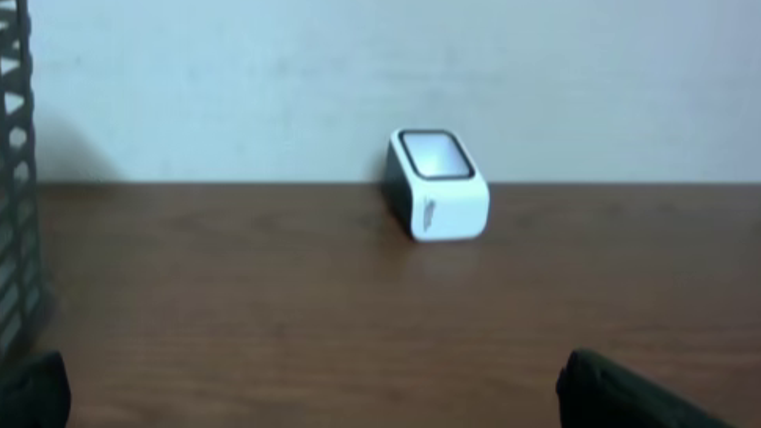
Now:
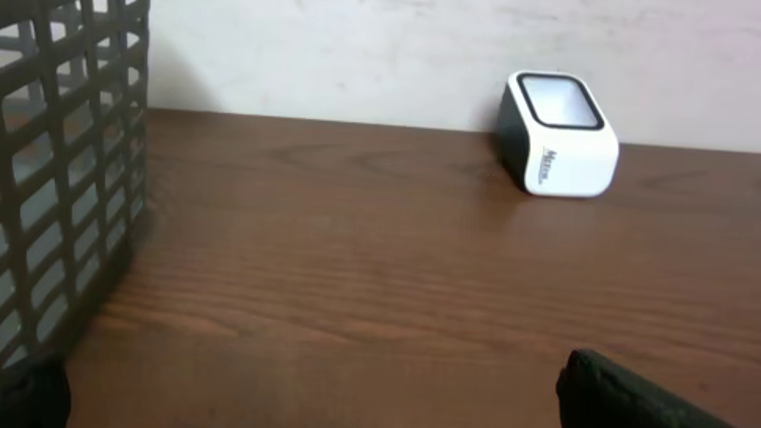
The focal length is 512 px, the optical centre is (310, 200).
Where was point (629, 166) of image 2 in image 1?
[502, 206]
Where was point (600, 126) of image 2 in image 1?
[471, 174]
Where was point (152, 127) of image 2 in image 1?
[49, 201]
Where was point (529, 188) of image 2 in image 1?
[416, 236]
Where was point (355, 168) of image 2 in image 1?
[256, 229]
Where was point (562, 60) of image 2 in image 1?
[439, 114]
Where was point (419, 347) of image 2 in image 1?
[320, 405]
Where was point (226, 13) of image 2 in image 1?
[120, 86]
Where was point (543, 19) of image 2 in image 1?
[417, 80]
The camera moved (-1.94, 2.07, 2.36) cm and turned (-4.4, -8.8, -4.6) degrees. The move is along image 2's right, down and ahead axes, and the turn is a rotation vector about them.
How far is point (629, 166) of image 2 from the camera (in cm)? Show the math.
Same point in image 1: (502, 206)
Lens distortion: small
Corrected for the turn = (502, 206) rotated by (4.4, 8.8, 4.6) degrees = (599, 185)
Parallax in x = 599 - 629 = -30 px
Pixels from centre = 599 - 310 = 289 px
Depth = (focal length * move right - pixels from centre * move ahead) / parallax = (512 * (-1.94) - 289 * 2.36) / (-30) = (-993.28 - 682.04) / (-30) = -1675.32 / (-30) = 55.8 cm
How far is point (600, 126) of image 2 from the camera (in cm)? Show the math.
Same point in image 1: (471, 174)
Lens distortion: small
Corrected for the turn = (471, 174) rotated by (4.4, 8.8, 4.6) degrees = (567, 149)
Parallax in x = 567 - 600 = -33 px
Pixels from centre = 567 - 310 = 257 px
Depth = (focal length * move right - pixels from centre * move ahead) / parallax = (512 * (-1.94) - 257 * 2.36) / (-33) = (-993.28 - 606.52) / (-33) = -1599.8 / (-33) = 48.5 cm
